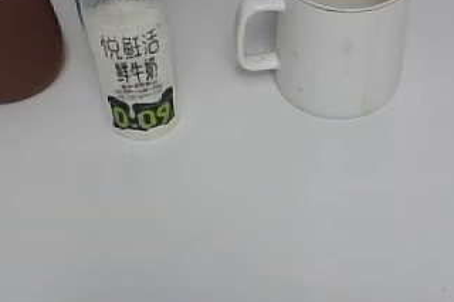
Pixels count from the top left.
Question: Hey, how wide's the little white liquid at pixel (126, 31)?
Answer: around 0.044 m

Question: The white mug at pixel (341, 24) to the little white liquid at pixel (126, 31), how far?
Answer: around 0.129 m

